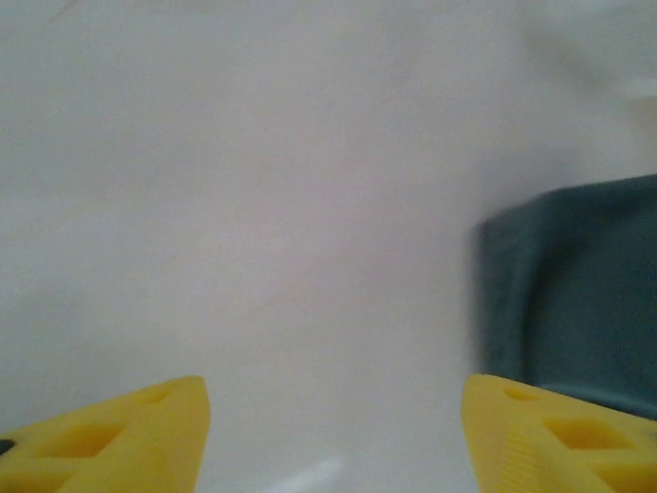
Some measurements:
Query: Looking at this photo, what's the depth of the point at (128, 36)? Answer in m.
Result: 0.186 m
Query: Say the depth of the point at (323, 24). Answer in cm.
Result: 25.5 cm
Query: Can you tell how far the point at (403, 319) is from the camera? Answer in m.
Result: 0.261 m
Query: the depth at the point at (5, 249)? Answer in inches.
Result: 5.9 in
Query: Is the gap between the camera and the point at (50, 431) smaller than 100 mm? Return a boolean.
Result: true
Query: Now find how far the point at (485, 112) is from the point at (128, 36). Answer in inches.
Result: 11.0 in
